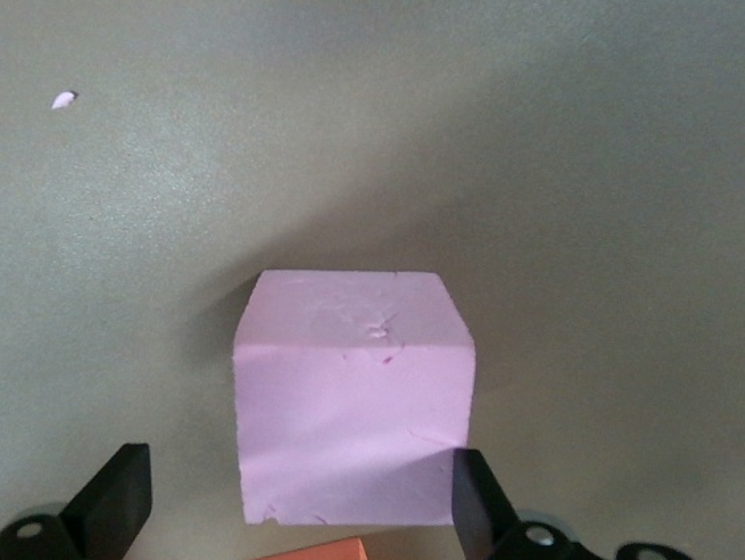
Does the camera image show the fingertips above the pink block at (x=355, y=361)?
No.
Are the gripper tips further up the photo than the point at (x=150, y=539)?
Yes.
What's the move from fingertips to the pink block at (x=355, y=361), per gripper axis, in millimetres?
The fingertips will meet the pink block at (x=355, y=361) after a gripper-frame move of 16 millimeters to the right, 44 millimeters up and 27 millimeters back.
